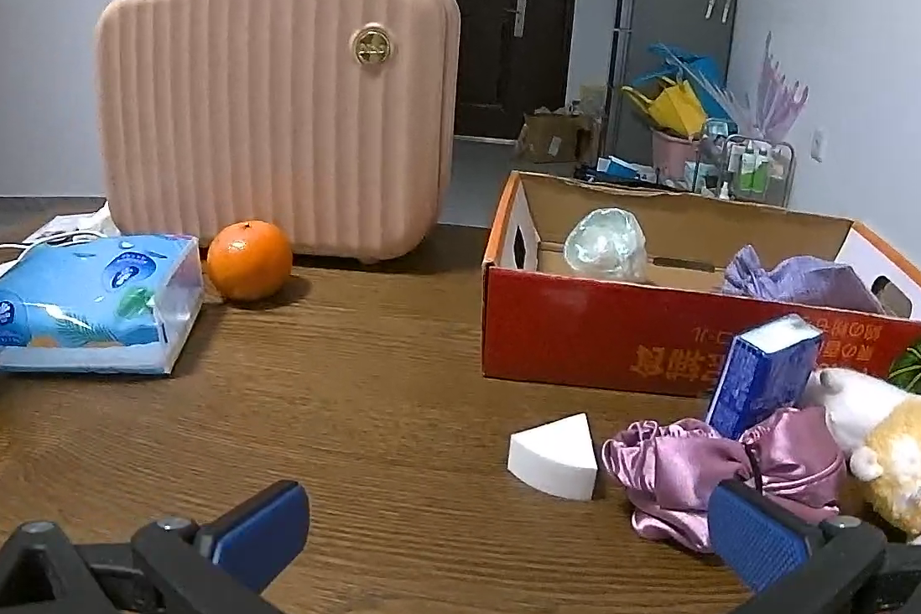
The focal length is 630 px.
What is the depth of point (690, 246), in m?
0.555
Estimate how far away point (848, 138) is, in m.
1.510
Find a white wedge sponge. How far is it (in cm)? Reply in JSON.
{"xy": [553, 457], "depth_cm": 28.0}
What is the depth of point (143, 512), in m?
0.244
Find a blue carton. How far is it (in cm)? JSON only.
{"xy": [767, 370], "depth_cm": 27.6}
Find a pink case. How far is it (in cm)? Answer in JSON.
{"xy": [287, 90], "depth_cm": 42.3}
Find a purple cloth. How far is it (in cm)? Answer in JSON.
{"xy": [804, 279], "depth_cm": 41.0}
